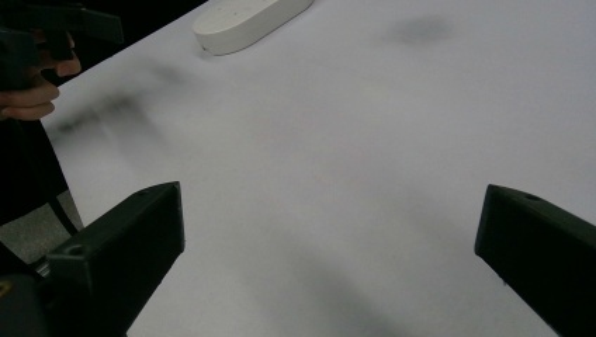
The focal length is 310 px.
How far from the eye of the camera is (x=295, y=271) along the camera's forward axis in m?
0.177

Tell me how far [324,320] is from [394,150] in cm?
11.7

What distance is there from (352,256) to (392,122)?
0.106 m

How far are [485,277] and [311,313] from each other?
8.8cm

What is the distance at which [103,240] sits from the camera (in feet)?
0.210

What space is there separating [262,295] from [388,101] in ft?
0.555

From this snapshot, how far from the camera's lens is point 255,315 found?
0.168m

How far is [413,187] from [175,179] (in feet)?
0.623

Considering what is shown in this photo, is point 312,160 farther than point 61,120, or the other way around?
point 61,120

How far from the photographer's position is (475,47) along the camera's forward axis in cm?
24.9

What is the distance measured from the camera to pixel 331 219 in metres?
0.191

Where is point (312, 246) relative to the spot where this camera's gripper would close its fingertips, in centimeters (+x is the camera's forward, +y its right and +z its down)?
(7.1, 0.0, 4.1)

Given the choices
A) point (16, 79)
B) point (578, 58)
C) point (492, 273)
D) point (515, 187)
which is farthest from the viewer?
point (16, 79)

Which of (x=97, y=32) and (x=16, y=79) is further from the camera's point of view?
(x=97, y=32)

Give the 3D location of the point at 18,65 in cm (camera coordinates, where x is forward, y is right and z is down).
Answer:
(22.2, -20.3, -7.5)

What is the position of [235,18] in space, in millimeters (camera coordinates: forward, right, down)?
(363, -74, -178)

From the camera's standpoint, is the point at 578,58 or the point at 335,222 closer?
the point at 335,222

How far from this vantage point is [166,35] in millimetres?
492

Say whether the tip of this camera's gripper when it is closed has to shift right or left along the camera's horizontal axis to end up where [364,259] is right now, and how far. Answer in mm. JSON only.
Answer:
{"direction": "right", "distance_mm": 29}

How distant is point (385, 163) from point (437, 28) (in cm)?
16.2

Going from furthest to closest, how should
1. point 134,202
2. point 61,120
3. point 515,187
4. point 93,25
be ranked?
1. point 61,120
2. point 93,25
3. point 515,187
4. point 134,202

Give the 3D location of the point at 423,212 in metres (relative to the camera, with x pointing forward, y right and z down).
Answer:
(0.176, 0.073, 0.026)

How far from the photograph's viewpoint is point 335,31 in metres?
0.334

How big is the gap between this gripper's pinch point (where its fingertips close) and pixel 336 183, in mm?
96

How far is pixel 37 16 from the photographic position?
0.913 feet

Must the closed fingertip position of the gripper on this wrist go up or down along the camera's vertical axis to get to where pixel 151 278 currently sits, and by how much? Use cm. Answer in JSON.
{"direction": "down", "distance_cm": 2.2}

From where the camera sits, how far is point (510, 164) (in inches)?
6.96
